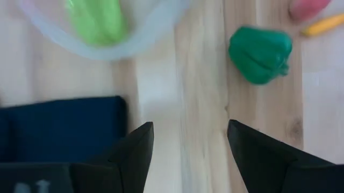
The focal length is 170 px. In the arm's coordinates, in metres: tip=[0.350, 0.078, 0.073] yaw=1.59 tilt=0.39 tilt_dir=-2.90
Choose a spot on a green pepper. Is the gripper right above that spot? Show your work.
Green pepper: pixel (260, 54)
Going straight down, the gripper lands at: (189, 118)
Gap right in the picture ≈ 0.059 m
Gap up in the picture ≈ 0.057 m
Picture right, in the arm's axes = (cos(yaw), sin(yaw)) = (cos(1.59), sin(1.59)) = (-0.019, 1.000)
Picture up, in the arm's axes = (-sin(yaw), cos(yaw)) = (-1.000, -0.019)
Move = gap right · picture right + gap up · picture up = 0.059 · (-0.019, 1.000) + 0.057 · (-1.000, -0.019) = (-0.058, 0.058) m
New position = tip + move = (0.350, 0.078) + (-0.058, 0.058) = (0.292, 0.136) m
Length of the move = √((-0.058)² + 0.058²) = 0.082 m
Lined up (within 0.02 m)? 0.082 ≥ 0.02, so no
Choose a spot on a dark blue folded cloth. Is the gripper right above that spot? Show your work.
Dark blue folded cloth: pixel (65, 128)
Going straight down, the gripper lands at: (189, 118)
Gap right in the picture ≈ -0.132 m
Gap up in the picture ≈ -0.010 m
Picture right, in the arm's axes = (cos(yaw), sin(yaw)) = (cos(1.59), sin(1.59)) = (-0.019, 1.000)
Picture up, in the arm's axes = (-sin(yaw), cos(yaw)) = (-1.000, -0.019)
Move = gap right · picture right + gap up · picture up = -0.132 · (-0.019, 1.000) + (-0.010) · (-1.000, -0.019) = (0.013, -0.132) m
New position = tip + move = (0.350, 0.078) + (0.013, -0.132) = (0.363, -0.054) m
Length of the move = √(0.013² + (-0.132)²) = 0.133 m
Lined up (within 0.02 m)? 0.133 ≥ 0.02, so no
